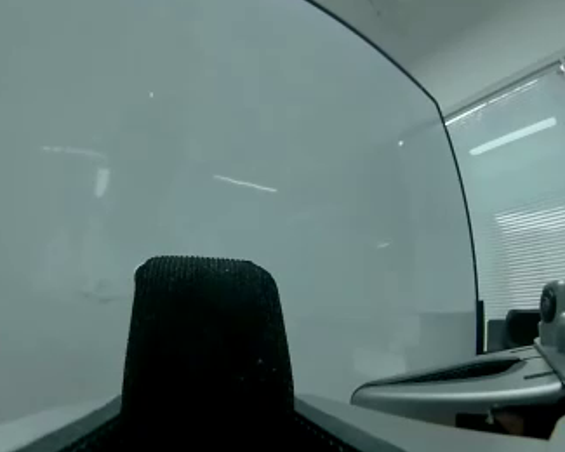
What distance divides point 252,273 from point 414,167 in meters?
0.48

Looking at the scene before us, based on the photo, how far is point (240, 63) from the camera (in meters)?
0.28

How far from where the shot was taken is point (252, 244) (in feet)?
0.73

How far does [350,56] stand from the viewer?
46.7 cm

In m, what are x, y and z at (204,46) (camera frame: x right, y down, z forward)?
(-0.072, -0.198, 0.255)

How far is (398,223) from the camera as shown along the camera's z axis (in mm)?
396

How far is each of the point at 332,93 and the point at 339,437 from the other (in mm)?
405

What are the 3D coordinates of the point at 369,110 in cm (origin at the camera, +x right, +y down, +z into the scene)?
(14.7, -18.9, 43.6)

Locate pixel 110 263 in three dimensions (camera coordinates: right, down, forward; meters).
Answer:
(-0.112, 0.022, 0.147)

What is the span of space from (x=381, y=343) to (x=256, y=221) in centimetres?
22.2

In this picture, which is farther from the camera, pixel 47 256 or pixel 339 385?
pixel 339 385

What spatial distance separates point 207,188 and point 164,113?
0.249 feet

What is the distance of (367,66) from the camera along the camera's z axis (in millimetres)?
500

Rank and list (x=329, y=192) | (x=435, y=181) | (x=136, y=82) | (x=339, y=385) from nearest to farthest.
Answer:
1. (x=136, y=82)
2. (x=339, y=385)
3. (x=329, y=192)
4. (x=435, y=181)

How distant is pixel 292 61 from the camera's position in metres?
0.34

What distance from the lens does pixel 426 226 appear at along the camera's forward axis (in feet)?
1.52

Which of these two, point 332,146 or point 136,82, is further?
point 332,146

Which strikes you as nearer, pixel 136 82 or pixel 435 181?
pixel 136 82

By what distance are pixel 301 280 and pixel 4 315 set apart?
0.785ft

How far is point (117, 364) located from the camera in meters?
0.13

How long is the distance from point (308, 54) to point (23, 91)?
364mm

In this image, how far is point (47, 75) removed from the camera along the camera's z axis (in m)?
0.15

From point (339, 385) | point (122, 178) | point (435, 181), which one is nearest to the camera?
point (122, 178)
